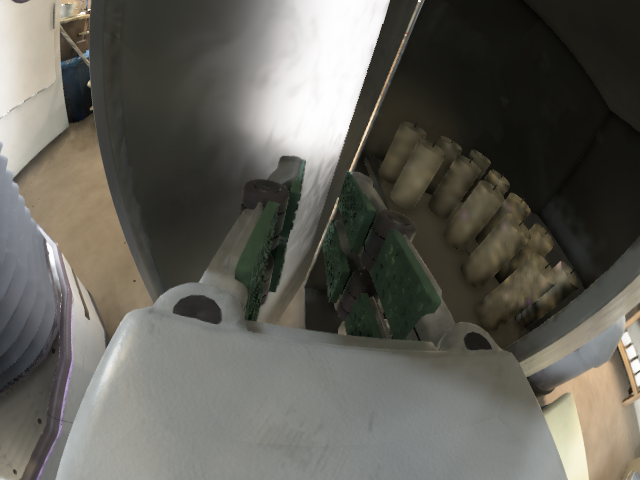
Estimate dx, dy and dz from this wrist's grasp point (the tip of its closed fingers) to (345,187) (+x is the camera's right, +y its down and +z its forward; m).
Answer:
(0.015, -0.018, 0.003)

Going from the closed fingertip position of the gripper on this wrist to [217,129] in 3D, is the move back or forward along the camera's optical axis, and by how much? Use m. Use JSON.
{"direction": "back", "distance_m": 0.044}

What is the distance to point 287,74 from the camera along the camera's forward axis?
0.345ft

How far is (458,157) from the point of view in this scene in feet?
1.00

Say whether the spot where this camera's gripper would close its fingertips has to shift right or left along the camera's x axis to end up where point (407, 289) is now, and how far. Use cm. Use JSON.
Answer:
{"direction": "right", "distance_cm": 2.7}

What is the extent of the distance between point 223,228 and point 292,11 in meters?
0.11

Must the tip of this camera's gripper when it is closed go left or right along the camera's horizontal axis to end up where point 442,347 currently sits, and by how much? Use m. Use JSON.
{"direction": "right", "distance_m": 0.028}

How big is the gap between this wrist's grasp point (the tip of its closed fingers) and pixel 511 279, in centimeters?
21.4

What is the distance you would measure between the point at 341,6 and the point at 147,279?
0.553 ft

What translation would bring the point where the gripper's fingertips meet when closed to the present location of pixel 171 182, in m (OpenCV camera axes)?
(-0.047, -0.011, -0.052)

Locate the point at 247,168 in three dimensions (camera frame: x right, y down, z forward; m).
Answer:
(-0.036, -0.035, 0.122)

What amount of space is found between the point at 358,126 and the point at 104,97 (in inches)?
12.74

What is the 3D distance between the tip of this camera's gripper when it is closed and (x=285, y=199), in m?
0.05

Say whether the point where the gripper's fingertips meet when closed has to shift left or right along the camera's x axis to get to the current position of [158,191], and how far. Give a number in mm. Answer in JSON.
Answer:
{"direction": "left", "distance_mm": 50}

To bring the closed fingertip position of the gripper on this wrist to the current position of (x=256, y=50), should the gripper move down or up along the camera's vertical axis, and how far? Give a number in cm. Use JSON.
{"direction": "up", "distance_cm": 6.0}

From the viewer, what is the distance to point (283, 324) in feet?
2.10

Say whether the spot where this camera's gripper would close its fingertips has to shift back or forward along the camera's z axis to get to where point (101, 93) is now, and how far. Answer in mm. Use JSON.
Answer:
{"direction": "back", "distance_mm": 89}

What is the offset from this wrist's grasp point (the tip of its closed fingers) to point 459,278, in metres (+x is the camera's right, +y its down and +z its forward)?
(0.166, 0.054, 0.148)

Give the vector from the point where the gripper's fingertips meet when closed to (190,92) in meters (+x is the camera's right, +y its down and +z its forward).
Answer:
(-0.036, -0.035, -0.066)

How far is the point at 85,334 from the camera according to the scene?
0.30 m
